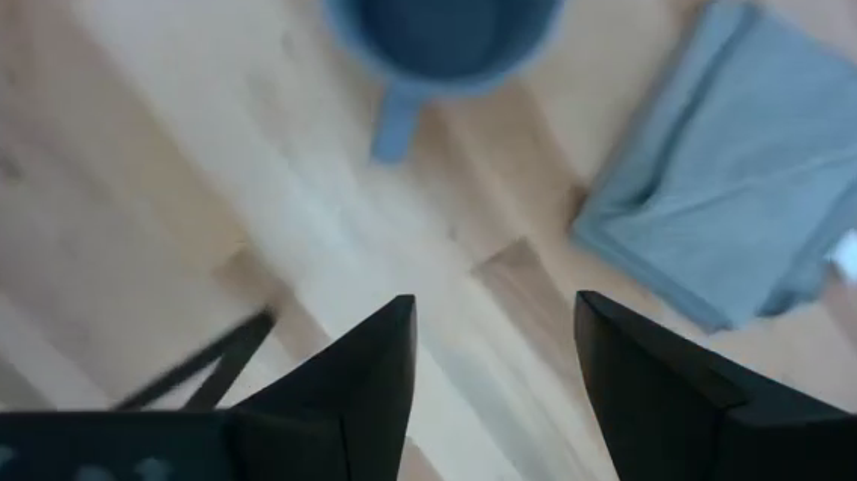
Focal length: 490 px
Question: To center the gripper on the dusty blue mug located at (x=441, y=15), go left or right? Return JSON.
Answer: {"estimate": "left"}

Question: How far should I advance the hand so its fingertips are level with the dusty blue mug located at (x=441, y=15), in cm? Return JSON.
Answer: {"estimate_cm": 18.2}

